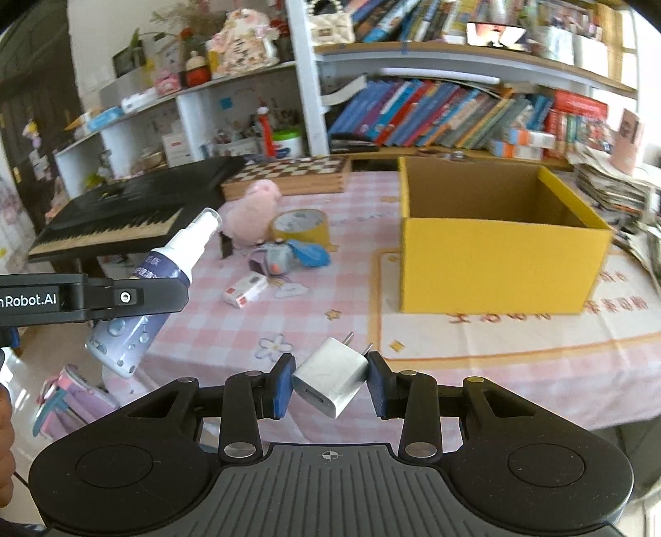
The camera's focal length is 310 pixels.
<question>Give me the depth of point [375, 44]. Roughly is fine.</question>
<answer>Roughly 0.54 metres.</answer>
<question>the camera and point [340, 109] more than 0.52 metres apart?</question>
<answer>yep</answer>
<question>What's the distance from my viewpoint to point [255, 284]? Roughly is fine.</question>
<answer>0.39 metres from the camera.</answer>
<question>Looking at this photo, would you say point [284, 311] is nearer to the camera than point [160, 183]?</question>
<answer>yep</answer>
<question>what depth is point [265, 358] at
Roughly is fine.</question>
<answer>About 0.31 metres.</answer>
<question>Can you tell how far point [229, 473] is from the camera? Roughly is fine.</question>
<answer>I'd say 0.05 metres.</answer>
